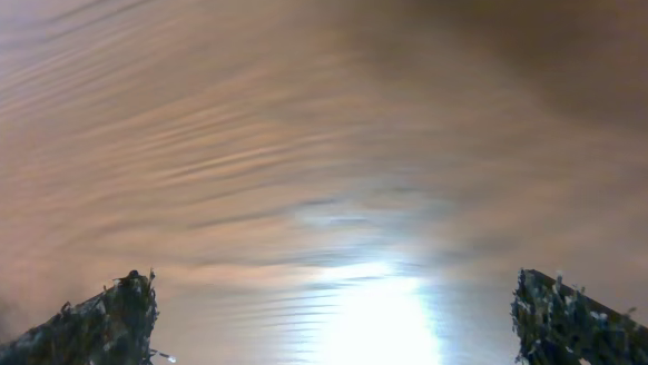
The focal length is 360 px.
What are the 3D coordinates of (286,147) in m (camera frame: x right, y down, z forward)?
(-0.021, -0.020, 0.208)

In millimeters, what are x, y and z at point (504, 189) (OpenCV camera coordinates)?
(86, 3, 171)

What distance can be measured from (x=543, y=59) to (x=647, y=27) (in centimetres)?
3.8

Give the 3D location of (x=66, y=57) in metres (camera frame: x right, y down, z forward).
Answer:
(-0.186, -0.091, 0.259)

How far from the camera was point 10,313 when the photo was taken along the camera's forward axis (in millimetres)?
327

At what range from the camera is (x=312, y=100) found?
0.198 meters

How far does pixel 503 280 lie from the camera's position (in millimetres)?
177

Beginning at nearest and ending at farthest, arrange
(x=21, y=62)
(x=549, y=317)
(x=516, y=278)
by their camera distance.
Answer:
1. (x=549, y=317)
2. (x=516, y=278)
3. (x=21, y=62)

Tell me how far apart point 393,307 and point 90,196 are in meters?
0.232

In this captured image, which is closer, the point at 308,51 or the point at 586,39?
the point at 586,39

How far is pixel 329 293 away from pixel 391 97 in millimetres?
116

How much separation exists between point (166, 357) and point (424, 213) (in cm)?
21.7

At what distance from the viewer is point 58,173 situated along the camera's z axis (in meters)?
0.279

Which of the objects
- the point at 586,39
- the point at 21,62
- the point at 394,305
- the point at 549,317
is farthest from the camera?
the point at 21,62

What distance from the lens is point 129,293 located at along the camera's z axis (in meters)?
0.087

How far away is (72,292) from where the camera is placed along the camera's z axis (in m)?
0.293

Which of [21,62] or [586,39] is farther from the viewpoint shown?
[21,62]

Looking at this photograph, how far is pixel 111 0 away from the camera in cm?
23.7

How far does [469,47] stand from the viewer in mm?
167

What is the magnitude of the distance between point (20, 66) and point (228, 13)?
191 millimetres

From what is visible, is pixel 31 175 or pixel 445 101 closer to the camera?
pixel 445 101

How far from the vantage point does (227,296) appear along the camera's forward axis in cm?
23.8
